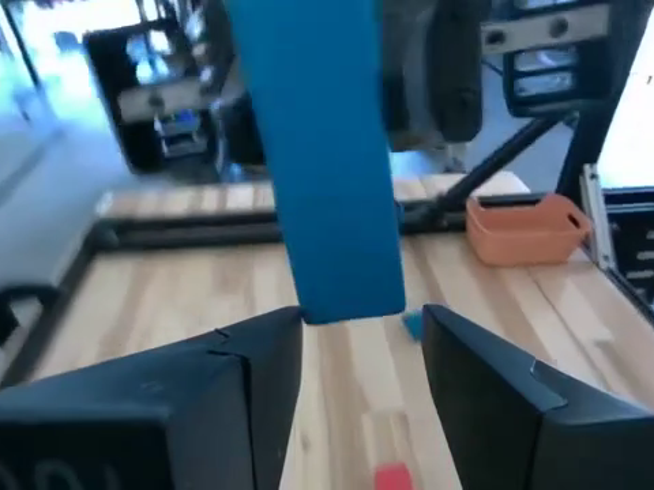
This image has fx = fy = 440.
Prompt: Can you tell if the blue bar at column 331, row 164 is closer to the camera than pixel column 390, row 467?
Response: yes

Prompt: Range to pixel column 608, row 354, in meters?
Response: 0.498

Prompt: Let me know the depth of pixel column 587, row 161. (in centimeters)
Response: 63.8

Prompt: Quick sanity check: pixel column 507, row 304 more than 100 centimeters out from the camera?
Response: no

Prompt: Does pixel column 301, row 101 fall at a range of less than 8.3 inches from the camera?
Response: yes

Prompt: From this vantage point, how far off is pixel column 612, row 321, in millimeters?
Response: 539

